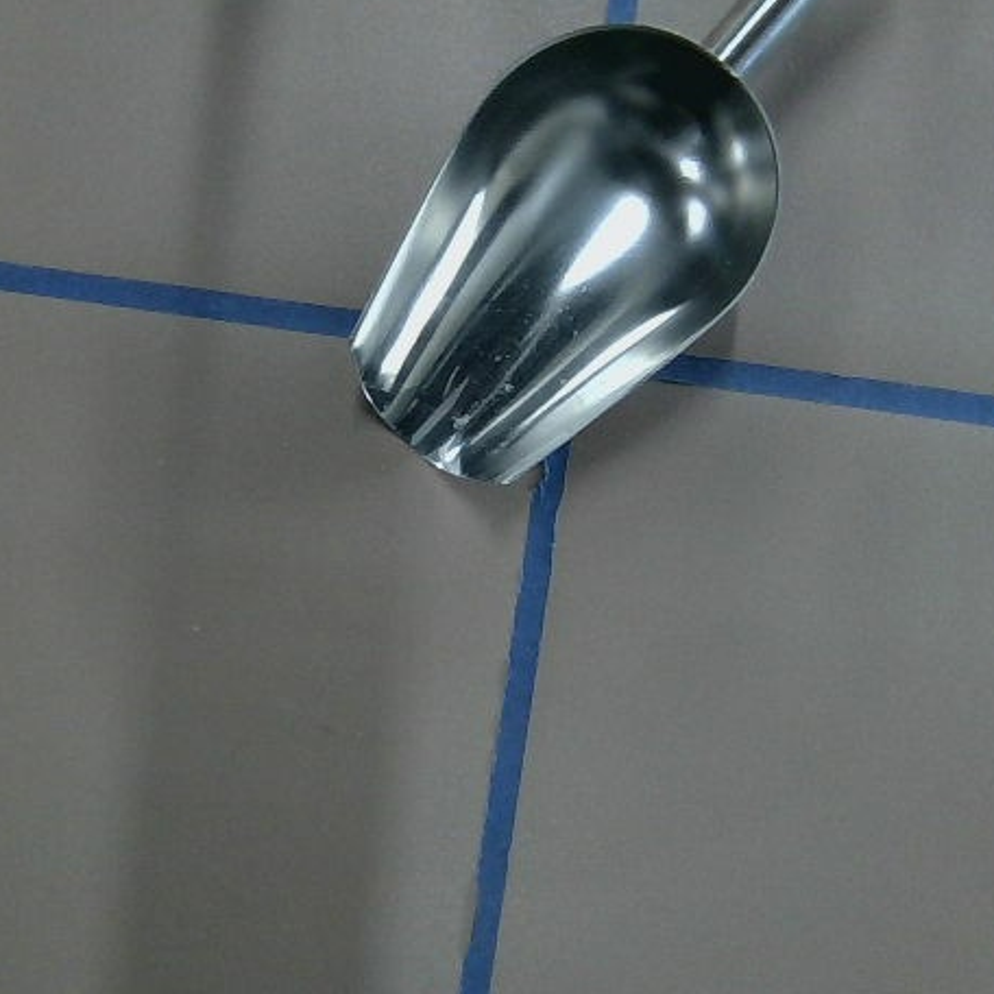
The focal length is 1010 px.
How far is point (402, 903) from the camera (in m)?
0.342
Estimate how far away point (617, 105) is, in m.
0.306
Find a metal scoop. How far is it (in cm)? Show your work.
Position in the image: (591, 225)
Edges: (480, 108), (753, 272)
Span in pixels = √((753 - 480)² + (272 - 108)²) = 318 px
Actual span ≈ 9.5 cm
Depth = focal length · actual span / span in pixels = 1010 · 9.5 / 318 = 30.2 cm
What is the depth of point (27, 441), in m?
0.351
